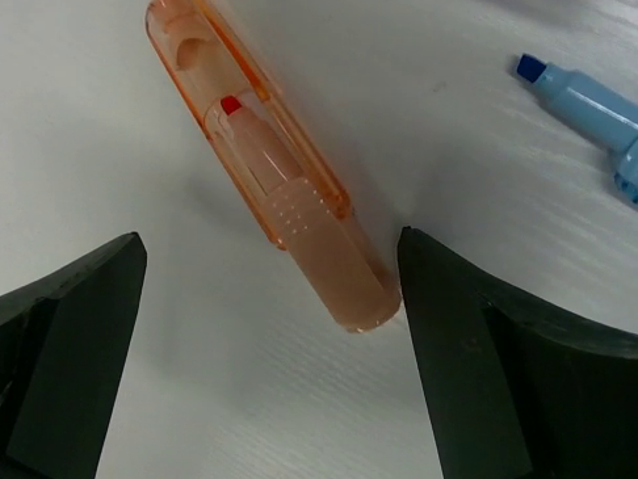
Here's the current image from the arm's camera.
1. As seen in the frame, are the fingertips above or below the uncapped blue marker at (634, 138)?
Below.
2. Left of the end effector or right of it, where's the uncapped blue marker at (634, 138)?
Right.
